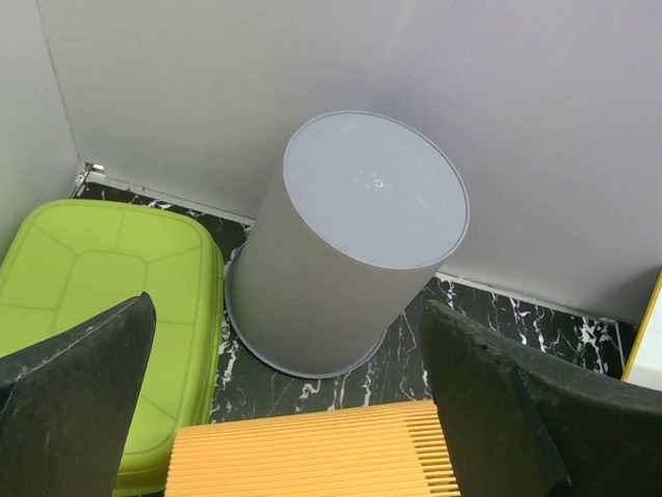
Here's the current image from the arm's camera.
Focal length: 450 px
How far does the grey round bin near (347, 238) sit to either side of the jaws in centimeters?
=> Right by 5.0 centimeters
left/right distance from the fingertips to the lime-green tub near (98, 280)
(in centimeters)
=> Left by 22.5 centimeters
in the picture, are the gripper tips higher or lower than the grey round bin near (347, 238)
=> Lower
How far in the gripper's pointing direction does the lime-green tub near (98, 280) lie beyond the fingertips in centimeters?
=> About 22.9 centimeters
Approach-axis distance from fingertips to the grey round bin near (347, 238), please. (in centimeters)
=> About 18.1 centimeters
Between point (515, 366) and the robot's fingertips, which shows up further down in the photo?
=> Point (515, 366)
